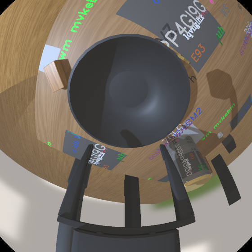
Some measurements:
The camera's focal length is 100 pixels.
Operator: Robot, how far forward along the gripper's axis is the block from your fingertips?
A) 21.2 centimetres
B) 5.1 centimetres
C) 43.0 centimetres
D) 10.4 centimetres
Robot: B
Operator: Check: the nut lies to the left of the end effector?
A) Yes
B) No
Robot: B
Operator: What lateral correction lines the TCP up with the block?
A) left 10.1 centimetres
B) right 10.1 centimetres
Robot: A
